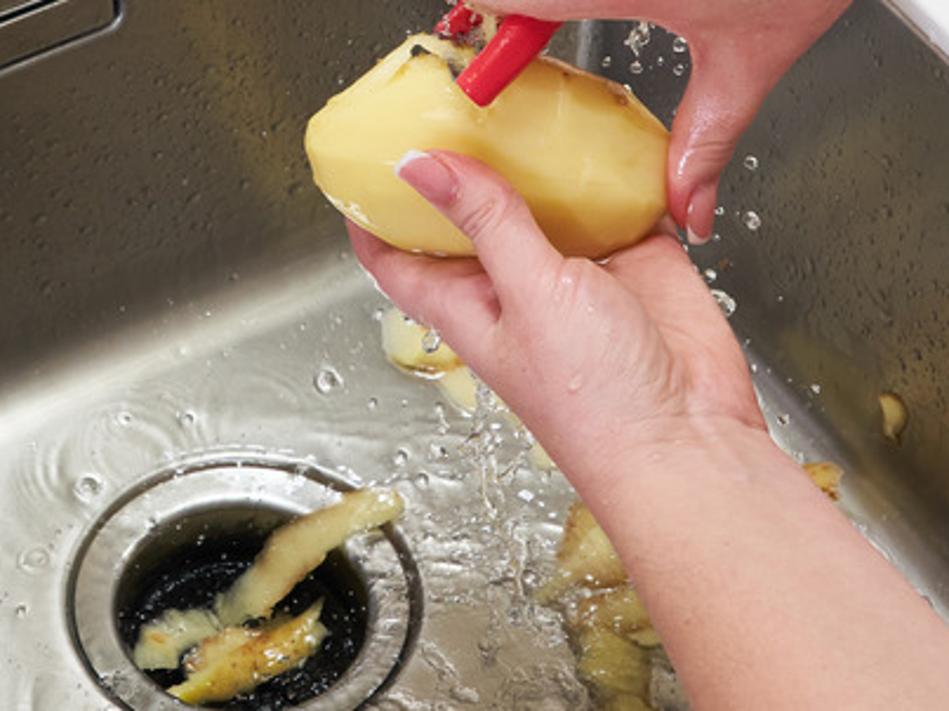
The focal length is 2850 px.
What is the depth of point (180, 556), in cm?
95.6
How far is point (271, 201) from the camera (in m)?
0.996
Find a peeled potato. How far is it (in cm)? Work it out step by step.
Position in the image: (512, 135)
Endpoints: (304, 135), (662, 168)
Size in the image = sqrt((662 - 304)**2 + (168 - 135)**2) = 360 px
Actual size ~ 10.0 cm
Depth = focal length * actual size / size in the image = 2850 * 10.0 / 360 = 79.2 cm
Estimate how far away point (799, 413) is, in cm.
96.3
